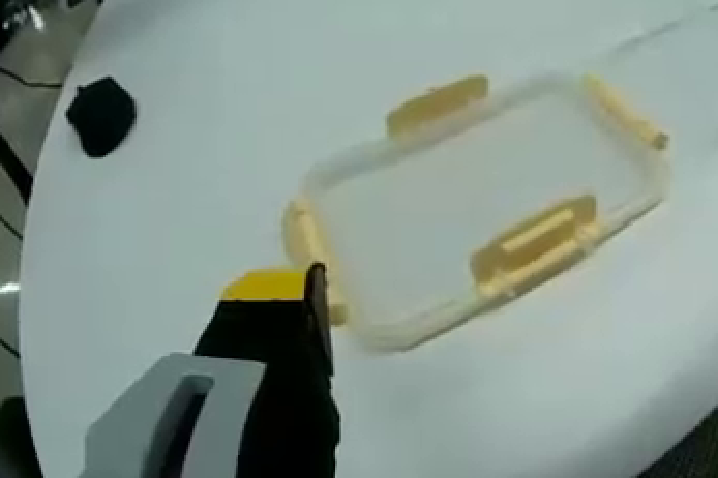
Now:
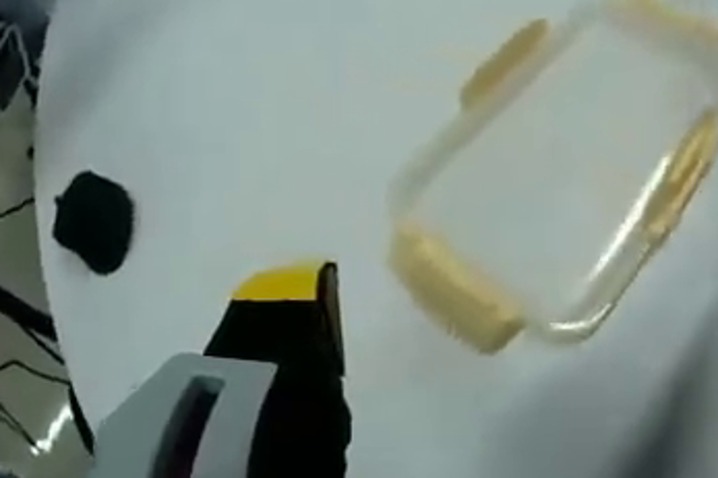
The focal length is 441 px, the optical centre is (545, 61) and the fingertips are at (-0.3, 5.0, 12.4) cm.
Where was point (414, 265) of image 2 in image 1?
[291, 232]
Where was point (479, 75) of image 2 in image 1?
[407, 108]
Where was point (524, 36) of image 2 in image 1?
[459, 87]
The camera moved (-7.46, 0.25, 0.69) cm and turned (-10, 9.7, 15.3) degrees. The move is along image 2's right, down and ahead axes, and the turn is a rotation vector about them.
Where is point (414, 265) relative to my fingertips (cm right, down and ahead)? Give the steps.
Match in image 1: (291, 232)
Lens distortion: too large to triangulate
Depth by eye ≈ 16.2 cm
Right of the camera ≈ -5.4 cm
Down from the camera ≈ 8.4 cm
From the fingertips = (right, down, depth) - fingertips = (-5.4, 8.4, 16.2) - (-0.3, 5.0, 12.4) = (-5.1, 3.4, 3.8) cm
Between the fingers? no
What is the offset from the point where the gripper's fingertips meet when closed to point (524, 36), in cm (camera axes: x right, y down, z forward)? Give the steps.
Match in image 1: (459, 87)
Lens distortion: small
With the camera's turn undone = (459, 87) rotated by (10, -9.7, -15.3) degrees = (379, 43)
Disparity in x = 379 - 524 = -145 px
Pixels from centre = 379 - 545 = -166 px
Depth = (focal length · move right - pixels from centre · move ahead) / disparity = (441 · (-7.46) - (-166) · 0.69) / (-145) = (-3289.86 - (-114.54)) / (-145) = -3175.32 / (-145) = 21.9 cm
Right of the camera = (x - centre x) · depth / focal length = (524 - 545) · 21.9 / 441 = -1.0 cm
Down from the camera = (y - centre y) · depth / focal length = (36 - 61) · 21.9 / 441 = -1.2 cm
From the fingertips = (right, down, depth) - fingertips = (-1.0, -1.2, 21.9) - (-0.3, 5.0, 12.4) = (-0.7, -6.2, 9.5) cm
Between the fingers? no
